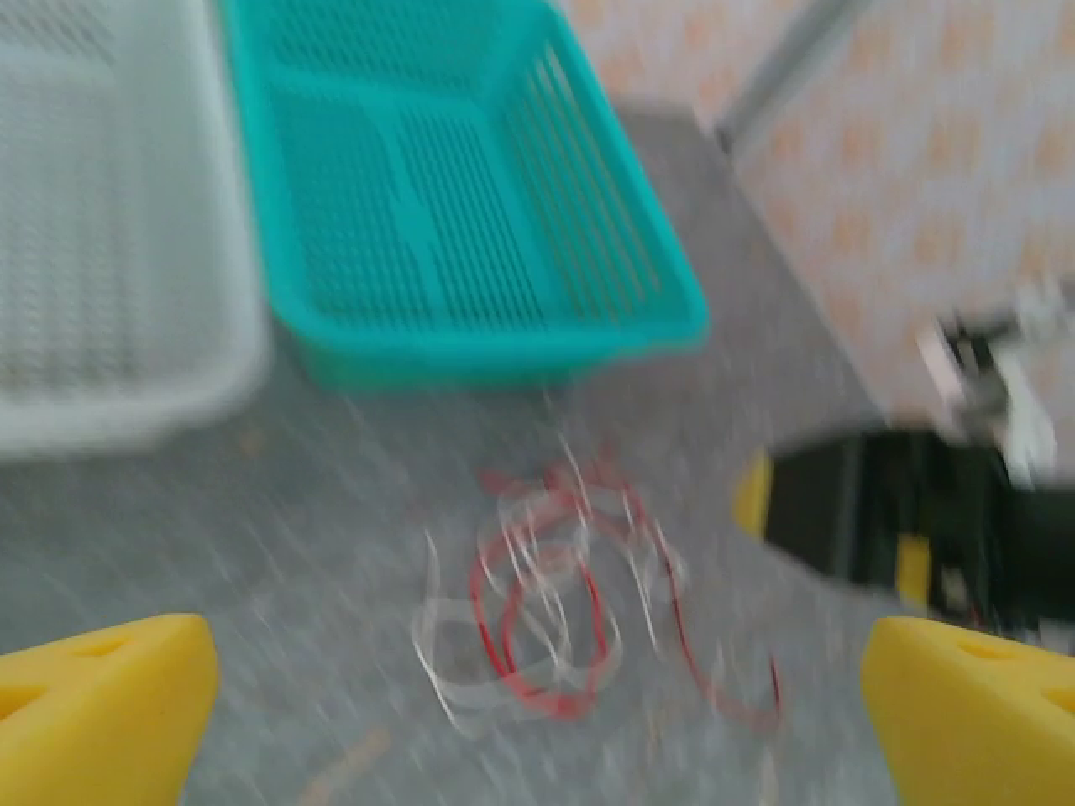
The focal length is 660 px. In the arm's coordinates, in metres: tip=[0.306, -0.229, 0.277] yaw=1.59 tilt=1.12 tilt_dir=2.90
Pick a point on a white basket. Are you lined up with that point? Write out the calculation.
White basket: at (136, 331)
Where the gripper would land if it went straight down: (272, 788)
Gap right in the picture ≈ -0.116 m
Gap up in the picture ≈ 0.210 m
Picture right, in the arm's axes = (cos(yaw), sin(yaw)) = (cos(1.59), sin(1.59)) = (-0.019, 1.000)
Picture up, in the arm's axes = (-sin(yaw), cos(yaw)) = (-1.000, -0.019)
Move = gap right * picture right + gap up * picture up = -0.116 * (-0.019, 1.000) + 0.210 * (-1.000, -0.019) = (-0.208, -0.120) m
Target = tip + move = (0.306, -0.229) + (-0.208, -0.120) = (0.098, -0.349) m
Length of the move = sqrt((-0.208)^2 + (-0.120)^2) = 0.240 m
Lined up (within 0.02 m)? 0.240 >= 0.02, so no
